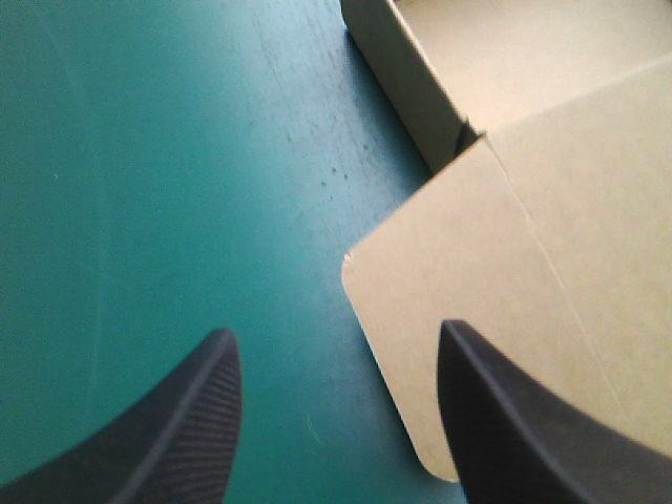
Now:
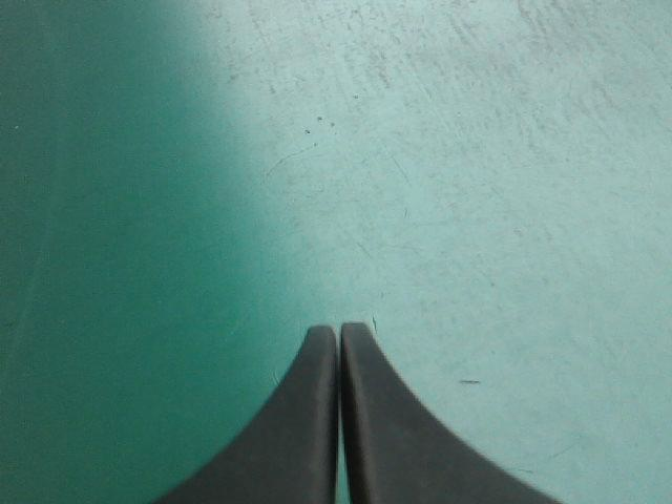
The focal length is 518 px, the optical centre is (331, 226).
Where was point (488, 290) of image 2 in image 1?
hidden
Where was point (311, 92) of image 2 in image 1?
[325, 141]
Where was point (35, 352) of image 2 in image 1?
[113, 398]
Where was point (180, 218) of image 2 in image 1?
[218, 274]
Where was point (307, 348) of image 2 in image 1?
on the gripper
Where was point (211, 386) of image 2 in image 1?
[259, 429]
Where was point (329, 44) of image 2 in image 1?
[339, 84]
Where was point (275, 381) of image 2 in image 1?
[309, 425]
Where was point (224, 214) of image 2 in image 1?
[255, 270]
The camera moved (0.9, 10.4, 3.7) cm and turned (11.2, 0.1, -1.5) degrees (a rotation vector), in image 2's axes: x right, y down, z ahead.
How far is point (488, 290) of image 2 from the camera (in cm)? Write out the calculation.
In image 1: hidden, so can't triangulate
Estimated depth ≈ 26.2 cm
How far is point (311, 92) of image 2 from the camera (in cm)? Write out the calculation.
In image 1: (325, 141)
Lens distortion: small
Without the rotation = (325, 141) rotated by (-11.2, -0.1, 1.5) degrees = (325, 243)
Parallax in y = 243 - 92 = 151 px
Pixels from centre = 243 - 226 = 17 px
Depth = (focal length * move down - pixels from centre * move ahead) / parallax = (518 * 10.4 - 17 * 3.7) / 151 = (5387.2 - 62.9) / 151 = 5324.3 / 151 = 35.3 cm
